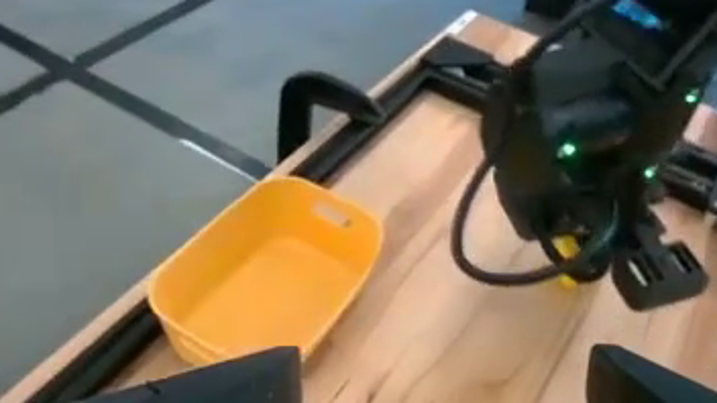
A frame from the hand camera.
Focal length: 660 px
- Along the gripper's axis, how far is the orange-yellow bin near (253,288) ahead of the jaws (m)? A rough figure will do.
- 0.36 meters
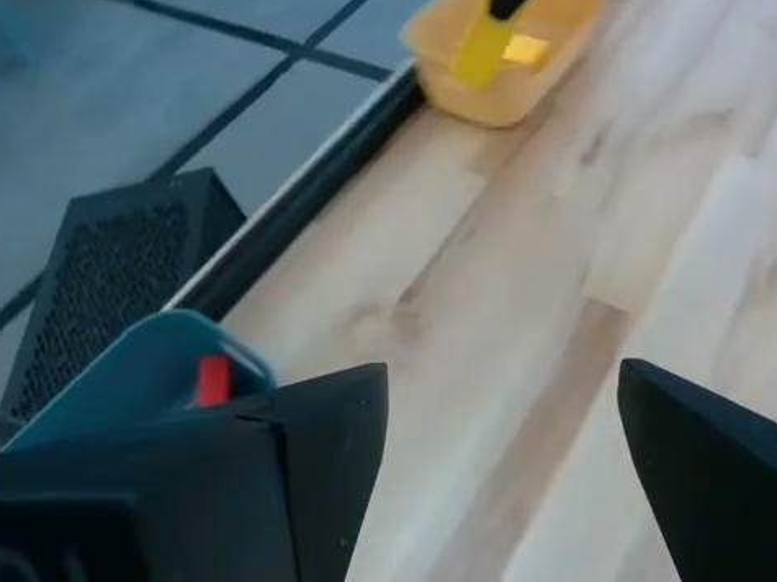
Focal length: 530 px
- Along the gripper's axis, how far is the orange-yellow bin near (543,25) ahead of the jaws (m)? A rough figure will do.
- 0.39 meters
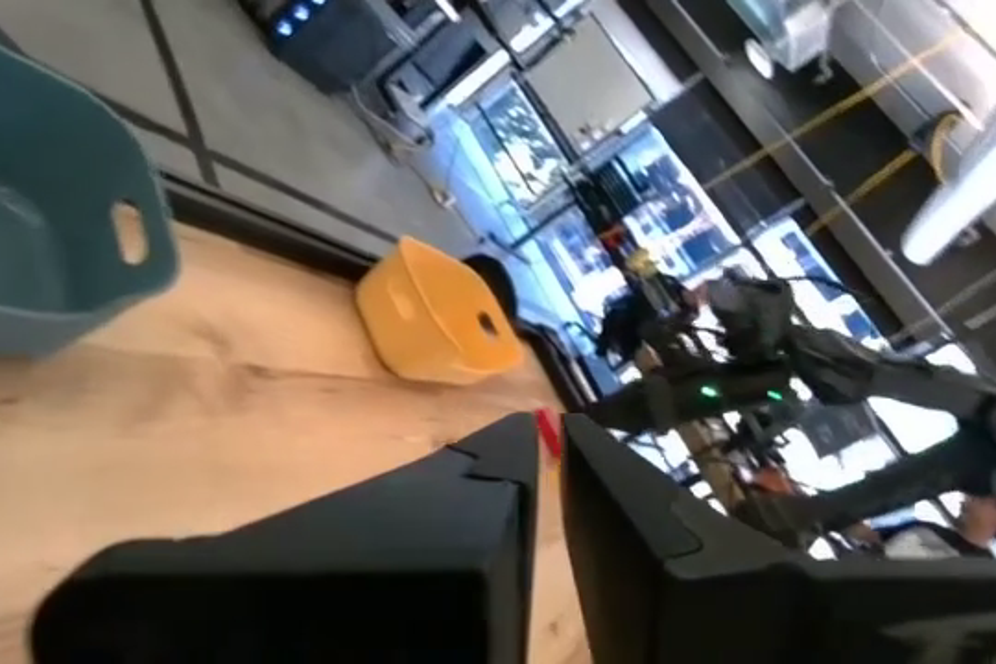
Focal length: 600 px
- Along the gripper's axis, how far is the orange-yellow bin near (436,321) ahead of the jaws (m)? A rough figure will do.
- 0.31 meters
